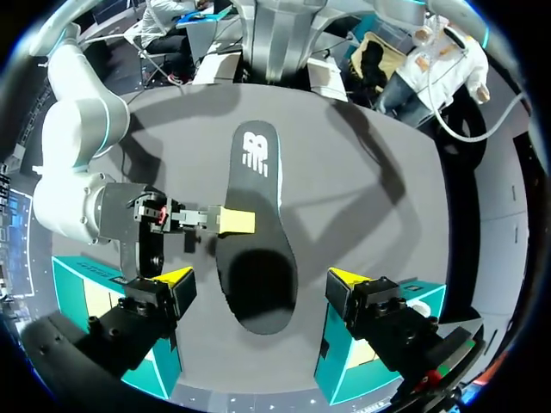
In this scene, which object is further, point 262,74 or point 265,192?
point 262,74

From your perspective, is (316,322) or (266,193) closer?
(266,193)

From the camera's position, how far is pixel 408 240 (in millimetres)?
465

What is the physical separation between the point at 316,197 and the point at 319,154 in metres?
0.124

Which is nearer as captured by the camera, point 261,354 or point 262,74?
point 261,354

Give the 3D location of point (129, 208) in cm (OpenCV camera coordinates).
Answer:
(-14.0, 0.3, 14.3)

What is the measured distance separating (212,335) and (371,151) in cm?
70.3

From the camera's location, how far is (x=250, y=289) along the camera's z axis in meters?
0.184

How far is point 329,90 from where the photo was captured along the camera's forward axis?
0.798m

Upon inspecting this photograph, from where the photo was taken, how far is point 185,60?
3.182 feet

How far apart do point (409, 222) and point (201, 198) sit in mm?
637

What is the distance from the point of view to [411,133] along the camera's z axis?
0.556 metres

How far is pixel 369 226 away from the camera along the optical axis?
455 millimetres

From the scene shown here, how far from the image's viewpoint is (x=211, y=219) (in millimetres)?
169

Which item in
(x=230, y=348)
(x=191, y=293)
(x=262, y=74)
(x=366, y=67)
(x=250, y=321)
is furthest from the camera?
(x=366, y=67)

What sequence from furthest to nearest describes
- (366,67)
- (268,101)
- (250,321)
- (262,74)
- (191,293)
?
(366,67)
(262,74)
(268,101)
(250,321)
(191,293)

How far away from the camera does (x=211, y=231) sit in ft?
0.553

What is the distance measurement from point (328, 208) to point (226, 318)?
37.5cm

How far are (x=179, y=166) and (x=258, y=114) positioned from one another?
0.263 m

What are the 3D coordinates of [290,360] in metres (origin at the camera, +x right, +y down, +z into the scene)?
(0.058, 0.424, 0.362)

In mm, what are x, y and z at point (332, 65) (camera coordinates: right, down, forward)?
(408, -903, 864)

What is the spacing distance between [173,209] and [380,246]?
0.516m

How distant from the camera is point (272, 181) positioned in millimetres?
202
